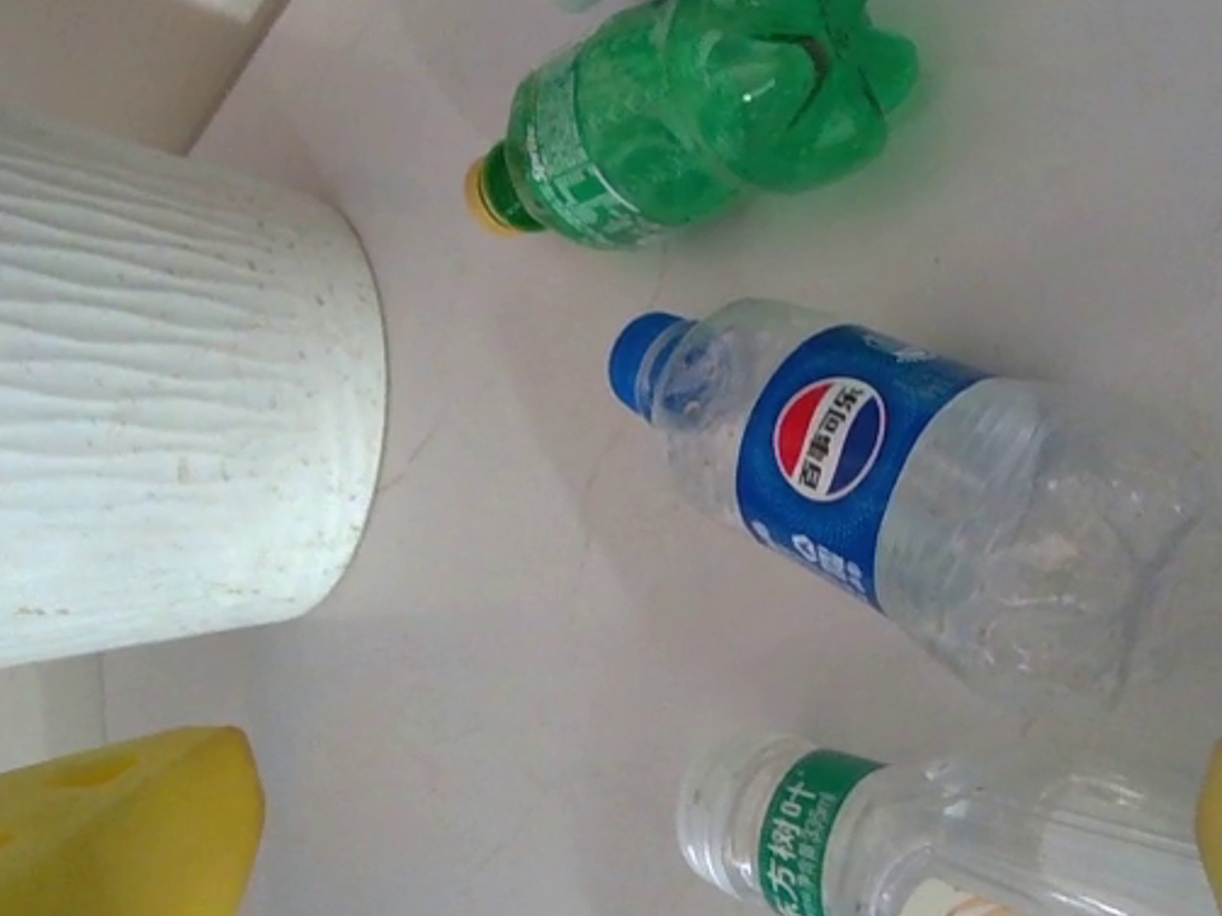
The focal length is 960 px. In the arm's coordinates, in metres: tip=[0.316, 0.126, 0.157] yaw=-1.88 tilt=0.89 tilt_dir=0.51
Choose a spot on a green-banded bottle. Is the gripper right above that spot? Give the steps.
Green-banded bottle: at (917, 875)
Spot straight below the gripper: (1107, 666)
Gap right in the image ≈ -0.031 m
Gap up in the image ≈ -0.039 m
Image right, in the arm's axes = (cos(yaw), sin(yaw)) = (cos(-1.88), sin(-1.88)) = (-0.304, -0.953)
Image up, in the arm's axes = (-sin(yaw), cos(yaw)) = (0.953, -0.304)
Move = gap right * image right + gap up * image up = -0.031 * (-0.304, -0.953) + (-0.039) * (0.953, -0.304) = (-0.028, 0.041) m
Goal = tip + move = (0.316, 0.126) + (-0.028, 0.041) = (0.288, 0.167) m
Distance to move = sqrt((-0.028)^2 + 0.041^2) = 0.050 m
Lined up (within 0.02 m)? 0.050 >= 0.02, so no
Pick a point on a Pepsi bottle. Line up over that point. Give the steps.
Pepsi bottle: at (917, 487)
Spot straight below the gripper: (1107, 666)
Gap right in the image ≈ -0.029 m
Gap up in the image ≈ 0.033 m
Image right, in the arm's axes = (cos(yaw), sin(yaw)) = (cos(-1.88), sin(-1.88)) = (-0.304, -0.953)
Image up, in the arm's axes = (-sin(yaw), cos(yaw)) = (0.953, -0.304)
Move = gap right * image right + gap up * image up = -0.029 * (-0.304, -0.953) + 0.033 * (0.953, -0.304) = (0.040, 0.018) m
Goal = tip + move = (0.316, 0.126) + (0.040, 0.018) = (0.356, 0.144) m
Distance to move = sqrt(0.040^2 + 0.018^2) = 0.044 m
Lined up already (within 0.02 m)? 0.044 >= 0.02, so no
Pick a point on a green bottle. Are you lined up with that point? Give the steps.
Green bottle: at (698, 98)
Spot straight below the gripper: (1107, 666)
Gap right in the image ≈ -0.082 m
Gap up in the image ≈ 0.123 m
Image right, in the arm's axes = (cos(yaw), sin(yaw)) = (cos(-1.88), sin(-1.88)) = (-0.304, -0.953)
Image up, in the arm's axes = (-sin(yaw), cos(yaw)) = (0.953, -0.304)
Move = gap right * image right + gap up * image up = -0.082 * (-0.304, -0.953) + 0.123 * (0.953, -0.304) = (0.142, 0.041) m
Goal = tip + move = (0.316, 0.126) + (0.142, 0.041) = (0.458, 0.167) m
Distance to move = sqrt(0.142^2 + 0.041^2) = 0.148 m
Lined up (within 0.02 m)? 0.148 >= 0.02, so no
